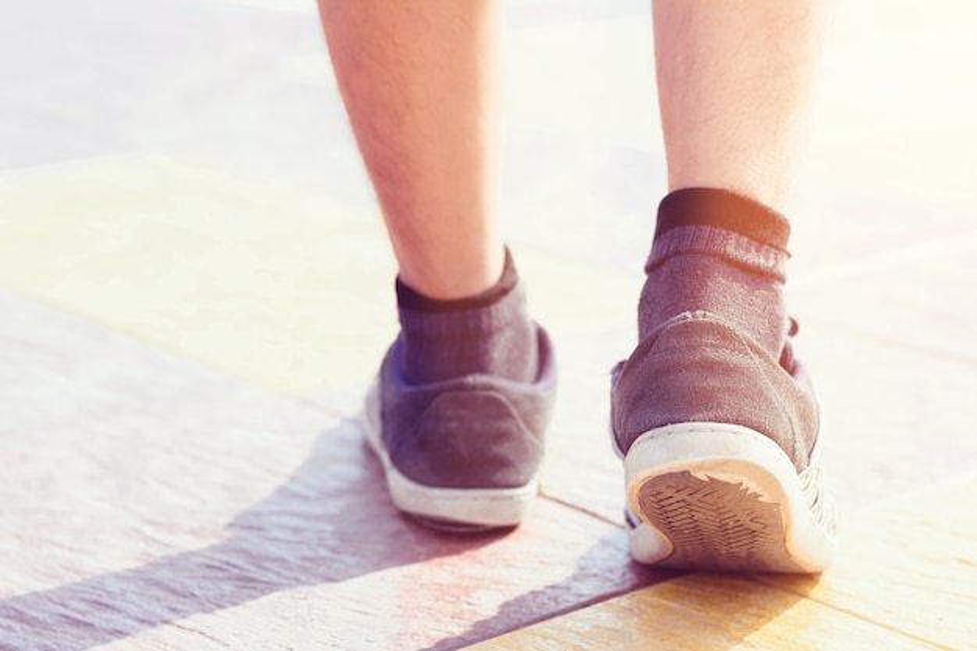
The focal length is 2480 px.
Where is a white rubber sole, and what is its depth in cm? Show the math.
Location: (723, 503)
Edges: (625, 473), (832, 534)
Span in pixels = sqrt((832 - 625)^2 + (534 - 473)^2) = 216 px
True span: about 11.4 cm
Distance = focal length * true span / span in pixels = 2480 * 11.4 / 216 = 130.9 cm
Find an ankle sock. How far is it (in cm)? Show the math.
Location: (718, 264)
Edges: (657, 220), (785, 313)
Span in pixels = sqrt((785 - 657)^2 + (313 - 220)^2) = 158 px
True span: about 8.6 cm
Distance = focal length * true span / span in pixels = 2480 * 8.6 / 158 = 135.0 cm
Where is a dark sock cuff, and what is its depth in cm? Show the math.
Location: (721, 230)
Edges: (659, 220), (785, 241)
Span in pixels = sqrt((785 - 659)^2 + (241 - 220)^2) = 128 px
True span: about 7.0 cm
Distance = focal length * true span / span in pixels = 2480 * 7.0 / 128 = 135.6 cm
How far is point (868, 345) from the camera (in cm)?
193.4
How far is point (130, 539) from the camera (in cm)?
154.9
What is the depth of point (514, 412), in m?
1.560
